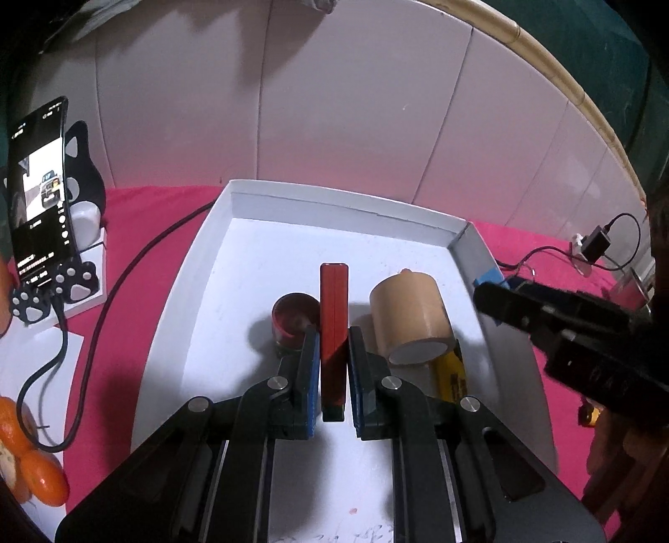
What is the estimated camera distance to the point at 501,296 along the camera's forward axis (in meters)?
0.116

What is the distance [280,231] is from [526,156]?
0.348 meters

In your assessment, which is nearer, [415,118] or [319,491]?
[319,491]

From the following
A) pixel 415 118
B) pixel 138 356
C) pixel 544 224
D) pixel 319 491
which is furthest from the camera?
pixel 544 224

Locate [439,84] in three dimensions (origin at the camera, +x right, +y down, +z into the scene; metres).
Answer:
(0.112, -0.195, 0.195)

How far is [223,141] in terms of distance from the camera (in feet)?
0.738

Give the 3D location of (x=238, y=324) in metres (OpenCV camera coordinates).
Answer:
(-0.063, 0.035, 0.167)

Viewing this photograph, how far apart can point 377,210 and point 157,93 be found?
25.9cm

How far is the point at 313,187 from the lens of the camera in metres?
0.220

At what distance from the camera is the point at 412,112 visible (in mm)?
221

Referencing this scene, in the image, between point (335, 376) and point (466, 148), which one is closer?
point (335, 376)

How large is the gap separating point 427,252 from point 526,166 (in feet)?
0.743

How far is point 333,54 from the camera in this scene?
17.1cm

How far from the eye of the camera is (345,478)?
11.3 cm

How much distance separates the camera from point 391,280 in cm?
16.1

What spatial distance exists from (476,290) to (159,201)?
0.304 meters

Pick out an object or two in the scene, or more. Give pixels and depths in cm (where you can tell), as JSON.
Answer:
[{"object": "brown tape roll", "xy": [408, 315], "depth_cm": 14.3}, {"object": "yellow lighter", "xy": [450, 372], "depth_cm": 15.6}, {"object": "small red jar", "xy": [293, 318], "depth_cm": 13.9}, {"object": "long red bar", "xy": [333, 318], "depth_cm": 11.4}, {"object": "cat-shaped stand", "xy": [86, 167]}, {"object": "white tray", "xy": [343, 211], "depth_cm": 23.8}]

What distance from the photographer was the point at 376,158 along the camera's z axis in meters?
0.263
